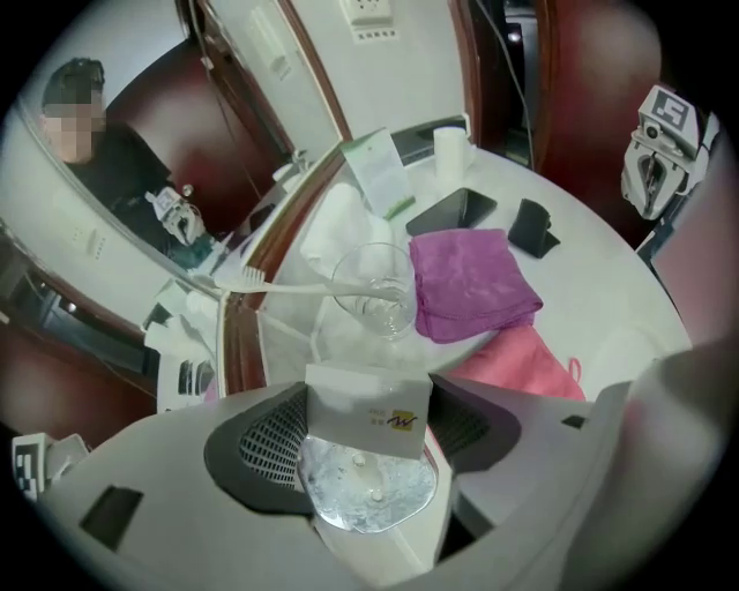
[request] More than 0.07 metres between the camera and the toothbrush @ 273,287? (yes/no)
[reply] yes
[request] nearer the camera? pixel 241,363 or pixel 283,333
[reply] Between pixel 241,363 and pixel 283,333, the one that comes first in depth is pixel 241,363.
[request] Not the pixel distance, the real one: how far is pixel 224,327 from the toothbrush @ 273,287?
[reply] The segment joining pixel 224,327 and the toothbrush @ 273,287 has a length of 0.046 metres.
[request] Is the camera closer to pixel 495,253 than to pixel 224,327? (yes/no)
[reply] no
[request] Which is farther out, pixel 455,350 or pixel 430,234?
[reply] Seen from the camera, of pixel 455,350 and pixel 430,234 the further one is pixel 430,234.
[request] How far does the camera sit from pixel 413,236?
[reply] Looking through the camera, pixel 413,236 is about 0.261 metres away.
